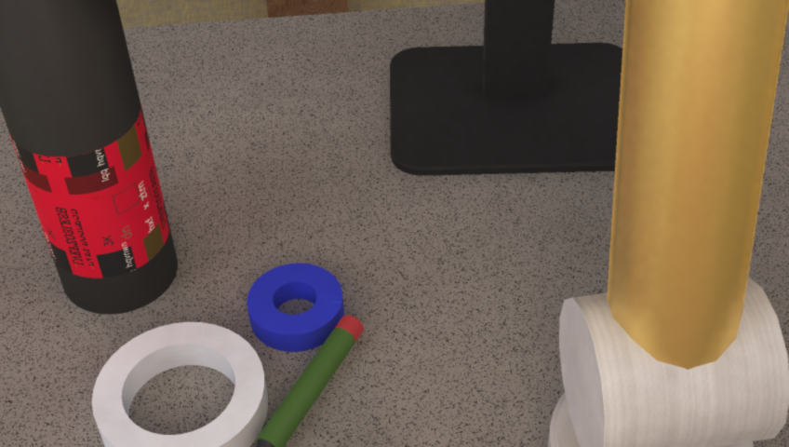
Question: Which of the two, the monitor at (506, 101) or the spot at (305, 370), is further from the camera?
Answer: the monitor at (506, 101)

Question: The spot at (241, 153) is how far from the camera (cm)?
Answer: approximately 96.2 cm

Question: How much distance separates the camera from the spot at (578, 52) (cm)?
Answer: approximately 103.4 cm

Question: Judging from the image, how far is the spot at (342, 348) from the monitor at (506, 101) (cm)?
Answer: approximately 30.8 cm

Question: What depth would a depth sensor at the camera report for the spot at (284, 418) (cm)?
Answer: approximately 74.4 cm

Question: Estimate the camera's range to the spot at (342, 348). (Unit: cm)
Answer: approximately 78.8 cm

